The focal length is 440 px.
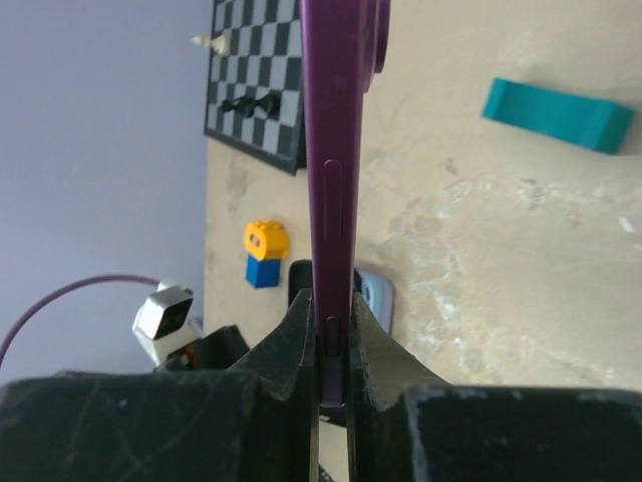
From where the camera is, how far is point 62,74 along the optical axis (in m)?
0.688

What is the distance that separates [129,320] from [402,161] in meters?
0.666

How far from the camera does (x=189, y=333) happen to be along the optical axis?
44.4 cm

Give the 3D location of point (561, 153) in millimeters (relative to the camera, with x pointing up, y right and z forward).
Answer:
(51, 140, 247)

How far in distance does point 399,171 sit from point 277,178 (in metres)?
0.225

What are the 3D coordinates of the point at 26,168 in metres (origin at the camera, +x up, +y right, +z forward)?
(0.113, -0.459, 0.691)

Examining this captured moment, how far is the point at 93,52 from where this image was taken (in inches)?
27.67

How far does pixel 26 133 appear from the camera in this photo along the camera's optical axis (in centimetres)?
68.2

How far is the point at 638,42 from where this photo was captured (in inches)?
8.36

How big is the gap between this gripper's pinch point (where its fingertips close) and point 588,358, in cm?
17.7

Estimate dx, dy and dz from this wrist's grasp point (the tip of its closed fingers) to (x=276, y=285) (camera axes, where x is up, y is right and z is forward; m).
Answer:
(-0.029, -0.060, 0.411)

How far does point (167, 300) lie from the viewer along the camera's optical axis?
411mm

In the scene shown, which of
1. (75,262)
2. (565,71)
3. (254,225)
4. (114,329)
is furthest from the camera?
(114,329)

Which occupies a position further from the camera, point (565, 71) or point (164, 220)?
point (164, 220)

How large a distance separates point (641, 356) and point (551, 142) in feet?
0.418

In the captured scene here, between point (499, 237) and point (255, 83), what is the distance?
38.2 cm

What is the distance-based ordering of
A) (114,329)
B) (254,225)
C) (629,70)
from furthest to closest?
(114,329)
(254,225)
(629,70)

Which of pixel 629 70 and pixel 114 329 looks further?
pixel 114 329

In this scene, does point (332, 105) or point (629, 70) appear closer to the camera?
point (332, 105)

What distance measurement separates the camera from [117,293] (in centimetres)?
80.4

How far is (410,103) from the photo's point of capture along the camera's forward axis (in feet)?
1.145

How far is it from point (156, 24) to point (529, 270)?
73.0 centimetres

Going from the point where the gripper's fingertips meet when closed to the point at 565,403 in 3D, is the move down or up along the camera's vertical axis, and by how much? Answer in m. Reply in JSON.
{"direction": "up", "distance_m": 0.016}

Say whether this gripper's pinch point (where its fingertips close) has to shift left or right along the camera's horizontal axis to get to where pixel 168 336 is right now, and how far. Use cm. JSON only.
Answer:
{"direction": "left", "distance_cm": 15.0}

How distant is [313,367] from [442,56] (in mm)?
301

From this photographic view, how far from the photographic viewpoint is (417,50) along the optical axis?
0.342 metres

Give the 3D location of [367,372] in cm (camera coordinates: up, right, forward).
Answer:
(-2.4, 0.9, 7.9)
